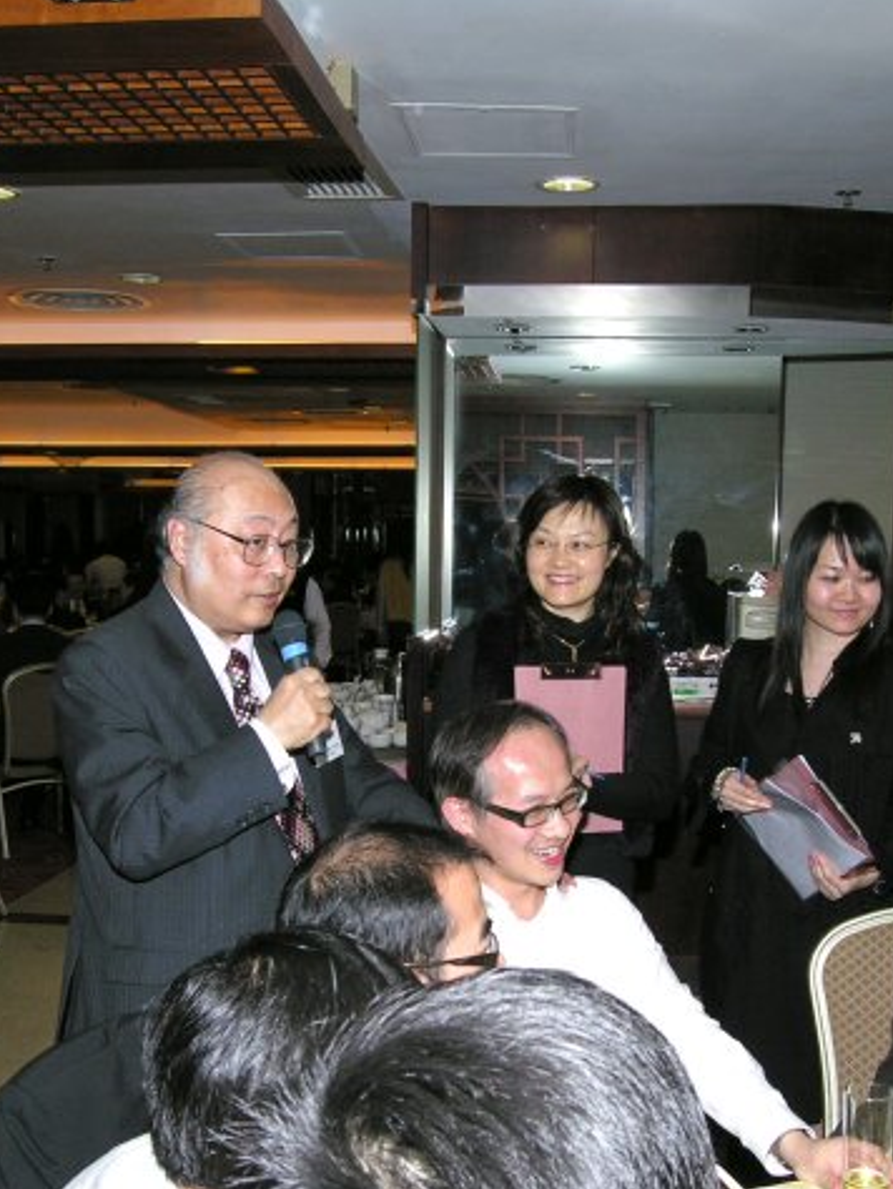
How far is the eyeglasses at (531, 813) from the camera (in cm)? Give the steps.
Opposite edges: (486, 812), (588, 791)
Actual span ≈ 14.8 cm
Span in the image = √((588 − 486)² + (812 − 791)²) = 104 px
Focal length ≈ 1420 px
Depth = focal length × actual span / span in the image = 1420 × 14.8 / 104 = 202.1 cm
